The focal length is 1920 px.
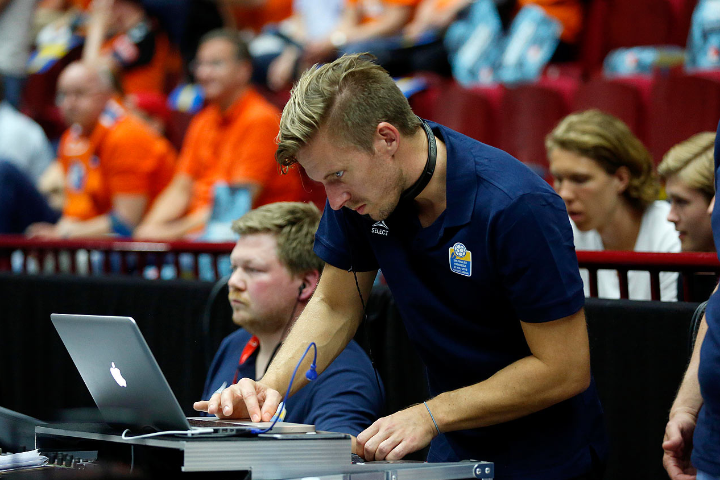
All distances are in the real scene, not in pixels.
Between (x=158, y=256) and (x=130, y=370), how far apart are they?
4.40m

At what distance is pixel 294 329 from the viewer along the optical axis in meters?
4.37

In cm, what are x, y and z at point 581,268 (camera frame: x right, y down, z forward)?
(62, 8, 541)

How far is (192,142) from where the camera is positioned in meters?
11.0

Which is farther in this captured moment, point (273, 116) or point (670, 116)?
point (273, 116)

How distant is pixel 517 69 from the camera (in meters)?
10.1

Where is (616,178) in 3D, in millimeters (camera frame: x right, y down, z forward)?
(847, -202, 6355)

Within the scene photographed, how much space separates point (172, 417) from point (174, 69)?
11.2 meters

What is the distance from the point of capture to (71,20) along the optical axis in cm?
1620

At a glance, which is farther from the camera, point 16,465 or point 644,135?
point 644,135

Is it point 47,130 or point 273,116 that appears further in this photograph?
point 47,130

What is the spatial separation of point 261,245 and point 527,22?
4580mm

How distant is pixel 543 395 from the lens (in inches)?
142

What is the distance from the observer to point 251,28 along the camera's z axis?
45.6 feet

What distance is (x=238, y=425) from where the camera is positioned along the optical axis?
359cm

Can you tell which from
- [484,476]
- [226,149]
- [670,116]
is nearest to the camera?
[484,476]

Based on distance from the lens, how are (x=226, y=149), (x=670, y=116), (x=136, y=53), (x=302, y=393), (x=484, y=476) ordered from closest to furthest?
(x=484, y=476)
(x=302, y=393)
(x=670, y=116)
(x=226, y=149)
(x=136, y=53)

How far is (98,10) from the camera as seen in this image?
13.8 meters

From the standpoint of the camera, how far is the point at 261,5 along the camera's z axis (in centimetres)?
1367

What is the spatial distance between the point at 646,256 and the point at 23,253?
15.2 ft

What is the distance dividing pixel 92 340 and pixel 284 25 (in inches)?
400

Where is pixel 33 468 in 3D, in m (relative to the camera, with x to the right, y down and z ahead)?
(-0.65, 0.45, 3.81)

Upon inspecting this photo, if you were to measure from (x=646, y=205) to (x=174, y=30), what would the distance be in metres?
7.70
